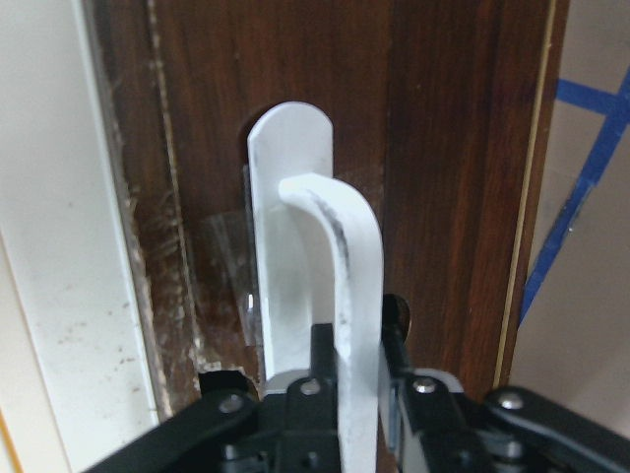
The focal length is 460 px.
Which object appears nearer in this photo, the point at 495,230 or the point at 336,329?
the point at 336,329

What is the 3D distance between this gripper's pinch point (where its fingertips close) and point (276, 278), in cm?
3.9

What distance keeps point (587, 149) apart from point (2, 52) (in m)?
0.232

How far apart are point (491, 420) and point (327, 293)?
6.6 centimetres

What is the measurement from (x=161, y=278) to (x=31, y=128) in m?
0.049

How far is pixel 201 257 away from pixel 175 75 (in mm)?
50

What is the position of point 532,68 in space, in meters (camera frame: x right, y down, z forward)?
(0.096, -0.076, 0.209)

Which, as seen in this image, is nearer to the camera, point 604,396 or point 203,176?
point 203,176

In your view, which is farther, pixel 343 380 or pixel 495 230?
pixel 495 230

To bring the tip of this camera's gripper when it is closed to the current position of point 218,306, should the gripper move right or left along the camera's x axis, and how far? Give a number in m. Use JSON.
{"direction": "left", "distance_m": 0.044}

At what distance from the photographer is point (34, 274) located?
0.117 m

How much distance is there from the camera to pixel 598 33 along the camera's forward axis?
0.206 meters

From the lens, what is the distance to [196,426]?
9.6 cm

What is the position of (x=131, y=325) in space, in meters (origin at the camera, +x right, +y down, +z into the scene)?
(-0.057, 0.027, 0.136)

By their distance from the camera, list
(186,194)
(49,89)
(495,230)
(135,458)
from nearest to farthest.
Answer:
(135,458)
(49,89)
(186,194)
(495,230)

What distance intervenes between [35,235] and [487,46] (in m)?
0.175

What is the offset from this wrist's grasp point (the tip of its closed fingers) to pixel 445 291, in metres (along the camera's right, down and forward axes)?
(0.047, -0.012, 0.061)

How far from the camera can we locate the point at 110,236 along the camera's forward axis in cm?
12.5

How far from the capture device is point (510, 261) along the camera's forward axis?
0.246 meters

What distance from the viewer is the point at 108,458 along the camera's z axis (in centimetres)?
8.7

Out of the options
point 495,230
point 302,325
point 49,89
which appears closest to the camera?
point 49,89

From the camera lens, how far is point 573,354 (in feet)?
0.829

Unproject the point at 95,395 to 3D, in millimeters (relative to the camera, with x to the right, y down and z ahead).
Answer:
(-67, 48, 136)

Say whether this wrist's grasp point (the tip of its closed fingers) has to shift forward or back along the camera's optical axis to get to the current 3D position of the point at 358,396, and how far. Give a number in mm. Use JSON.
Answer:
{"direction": "back", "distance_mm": 21}

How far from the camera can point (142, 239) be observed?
0.408 ft

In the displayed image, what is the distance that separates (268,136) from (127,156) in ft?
0.126

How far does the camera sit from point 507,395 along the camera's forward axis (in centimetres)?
10.6
